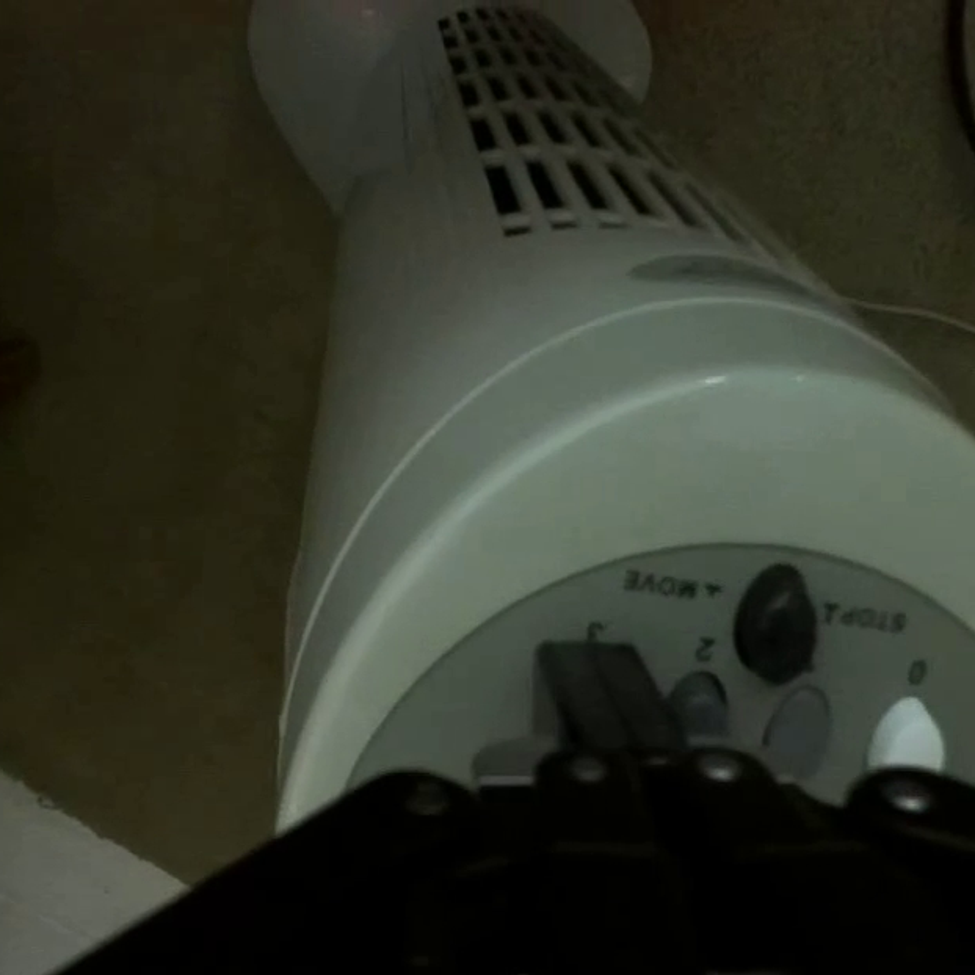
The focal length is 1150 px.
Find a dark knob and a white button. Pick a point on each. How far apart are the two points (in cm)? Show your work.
Dark knob: pixel (776, 626), depth ≈ 17.4 cm
White button: pixel (906, 737), depth ≈ 18.4 cm
Difference across the image ≈ 3.0 cm
Depth difference = 18.4 - 17.4 = 1.0 cm
Total distance = √(difference across the image² + depth difference²) = √(3.0² + 1.0²) = 3.2 cm
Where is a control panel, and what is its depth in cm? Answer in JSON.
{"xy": [701, 616], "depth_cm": 17.6}
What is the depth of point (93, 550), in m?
1.01
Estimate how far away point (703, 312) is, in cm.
19.0
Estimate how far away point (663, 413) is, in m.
0.17
